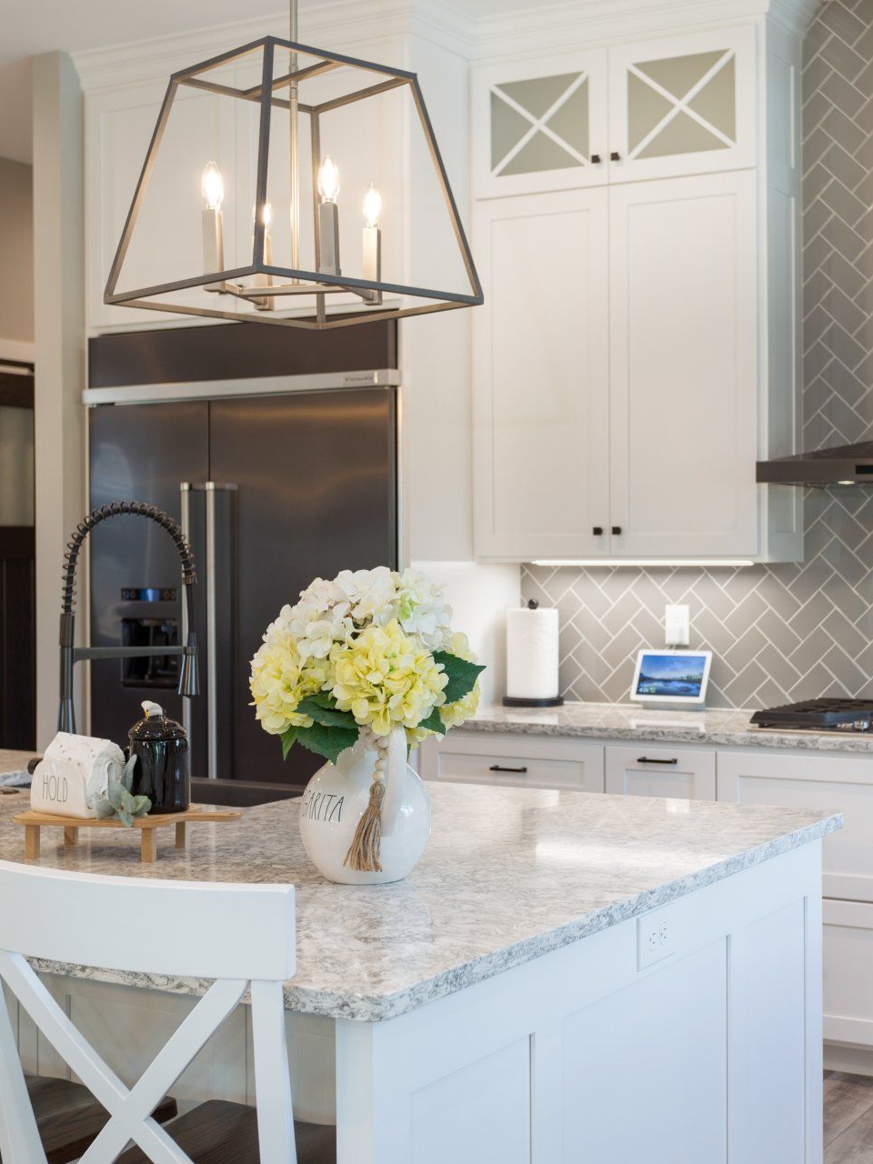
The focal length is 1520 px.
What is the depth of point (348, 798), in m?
1.992
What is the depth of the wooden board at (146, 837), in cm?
215.8
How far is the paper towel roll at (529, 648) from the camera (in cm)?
445.7
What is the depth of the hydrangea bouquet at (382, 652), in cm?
194.5
